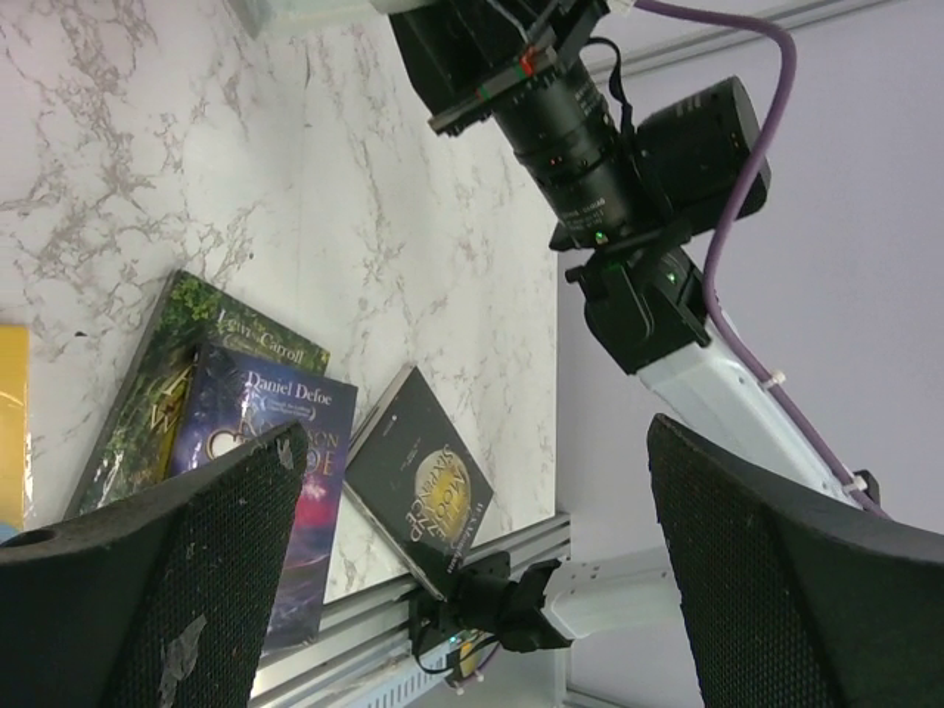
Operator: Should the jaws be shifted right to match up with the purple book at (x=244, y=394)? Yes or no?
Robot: no
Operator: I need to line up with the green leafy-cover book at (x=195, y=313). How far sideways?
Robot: 20.2 centimetres to the left
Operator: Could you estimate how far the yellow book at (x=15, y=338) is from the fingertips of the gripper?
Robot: 31.8 centimetres
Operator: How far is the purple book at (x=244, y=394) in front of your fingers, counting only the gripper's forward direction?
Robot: 16.6 centimetres
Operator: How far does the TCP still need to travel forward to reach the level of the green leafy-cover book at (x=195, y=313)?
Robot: 20.5 centimetres
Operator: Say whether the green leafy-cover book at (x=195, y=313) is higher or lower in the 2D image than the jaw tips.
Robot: higher
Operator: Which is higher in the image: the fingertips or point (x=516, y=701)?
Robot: the fingertips
